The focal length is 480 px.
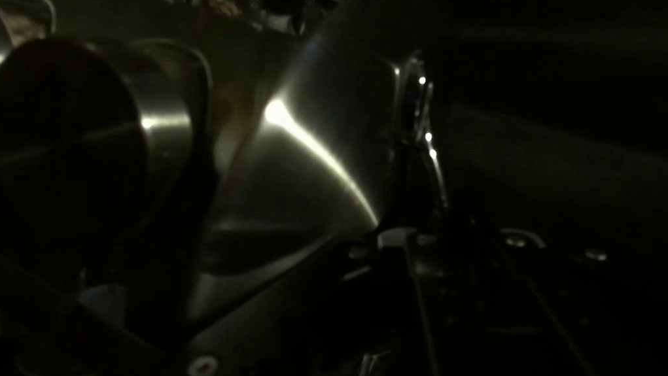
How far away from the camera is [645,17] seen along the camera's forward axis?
33.3 cm

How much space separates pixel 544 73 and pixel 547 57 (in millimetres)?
12

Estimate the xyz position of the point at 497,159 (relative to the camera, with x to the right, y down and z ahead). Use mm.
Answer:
(113, -20, 326)

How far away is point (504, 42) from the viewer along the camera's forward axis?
0.384 metres

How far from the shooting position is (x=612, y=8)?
343mm

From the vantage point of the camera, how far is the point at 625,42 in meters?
0.340

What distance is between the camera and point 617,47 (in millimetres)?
343

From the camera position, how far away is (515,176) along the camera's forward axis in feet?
1.044

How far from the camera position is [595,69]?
350 mm

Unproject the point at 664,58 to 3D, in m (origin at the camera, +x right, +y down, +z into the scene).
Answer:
(0.233, -0.091, 0.328)

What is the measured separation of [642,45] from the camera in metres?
0.334

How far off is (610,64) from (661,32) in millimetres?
37

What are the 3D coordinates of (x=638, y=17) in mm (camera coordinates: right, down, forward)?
(220, -123, 335)

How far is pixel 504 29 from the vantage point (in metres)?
0.384
